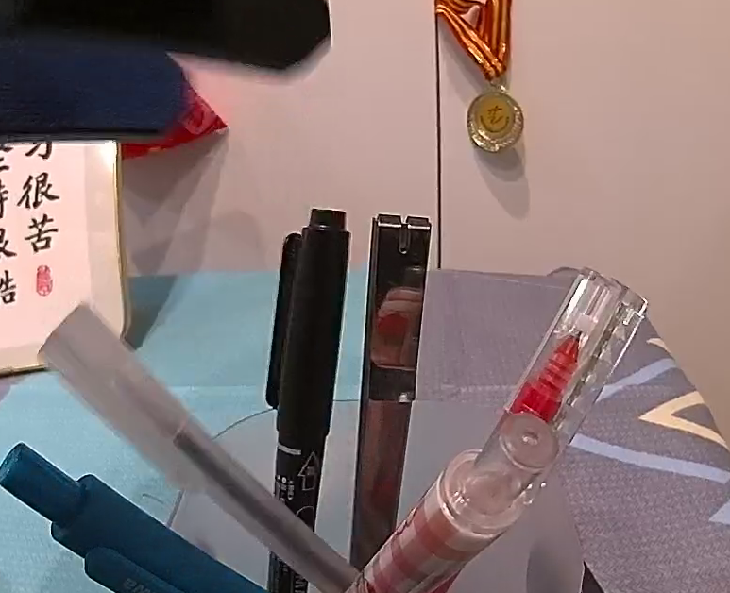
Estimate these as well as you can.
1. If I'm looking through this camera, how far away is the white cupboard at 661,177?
about 540 millimeters
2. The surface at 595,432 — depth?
about 259 millimeters
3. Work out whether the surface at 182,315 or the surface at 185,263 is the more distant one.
the surface at 185,263
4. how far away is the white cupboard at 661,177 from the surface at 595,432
about 392 millimeters
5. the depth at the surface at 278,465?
about 118 millimeters
